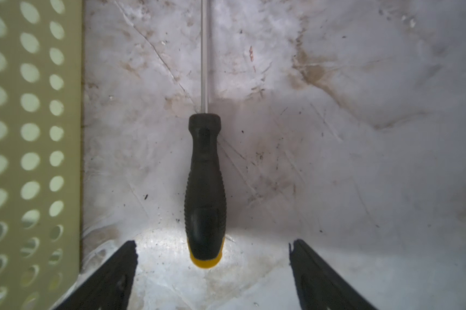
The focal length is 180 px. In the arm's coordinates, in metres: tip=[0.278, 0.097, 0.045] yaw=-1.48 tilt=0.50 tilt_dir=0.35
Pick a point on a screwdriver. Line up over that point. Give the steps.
Screwdriver: at (205, 247)
Spot straight below the gripper: (214, 243)
Offset right in the picture: about -0.005 m
Offset up in the picture: about -0.002 m
Picture right, in the arm's axes = (cos(yaw), sin(yaw)) = (cos(-1.48), sin(-1.48)) = (0.091, -0.996)
Picture up, in the arm's axes = (-sin(yaw), cos(yaw)) = (0.996, 0.091)
Move = offset right * picture right + offset up * picture up = -0.005 * (0.091, -0.996) + (-0.002) * (0.996, 0.091) = (-0.002, 0.005) m
New position = tip + move = (0.278, 0.097) + (-0.002, 0.005) = (0.276, 0.102) m
Distance to move = sqrt((-0.002)^2 + 0.005^2) = 0.005 m
Lined up before the move (within 0.02 m)? 0.005 < 0.02, so yes
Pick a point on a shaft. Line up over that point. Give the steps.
Shaft: at (205, 75)
Spot straight below the gripper: (214, 243)
Offset right in the picture: about -0.009 m
Offset up in the picture: about 0.096 m
Picture right, in the arm's axes = (cos(yaw), sin(yaw)) = (cos(-1.48), sin(-1.48)) = (0.091, -0.996)
Picture up, in the arm's axes = (-sin(yaw), cos(yaw)) = (0.996, 0.091)
Move = offset right * picture right + offset up * picture up = -0.009 * (0.091, -0.996) + 0.096 * (0.996, 0.091) = (0.095, 0.018) m
New position = tip + move = (0.278, 0.097) + (0.095, 0.018) = (0.373, 0.115) m
Distance to move = sqrt(0.095^2 + 0.018^2) = 0.097 m
Lined up before the move (within 0.02 m)? 0.097 >= 0.02, so no
